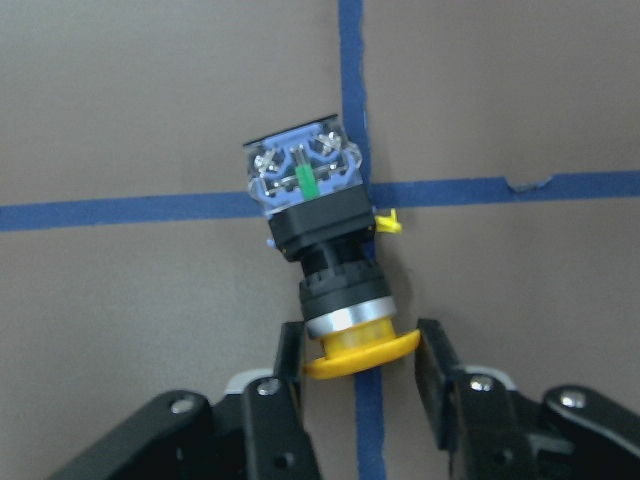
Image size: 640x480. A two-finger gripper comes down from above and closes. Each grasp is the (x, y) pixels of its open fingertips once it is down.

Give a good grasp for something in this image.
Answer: [[254, 270], [420, 202]]

